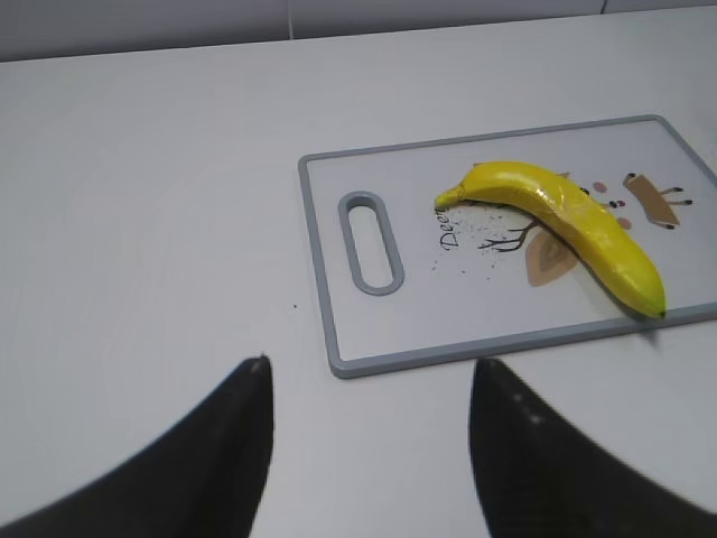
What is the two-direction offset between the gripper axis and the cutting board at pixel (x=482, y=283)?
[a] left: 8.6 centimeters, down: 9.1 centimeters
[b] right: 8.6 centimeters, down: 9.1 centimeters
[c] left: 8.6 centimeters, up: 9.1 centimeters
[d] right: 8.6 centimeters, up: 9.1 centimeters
[b] right: 8.6 centimeters, down: 9.1 centimeters
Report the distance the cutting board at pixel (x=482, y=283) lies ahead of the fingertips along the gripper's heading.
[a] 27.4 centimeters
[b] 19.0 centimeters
[a] 27.4 centimeters
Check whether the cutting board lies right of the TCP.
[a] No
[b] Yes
[b] Yes
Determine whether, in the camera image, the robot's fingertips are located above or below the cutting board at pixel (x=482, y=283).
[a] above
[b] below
[b] below
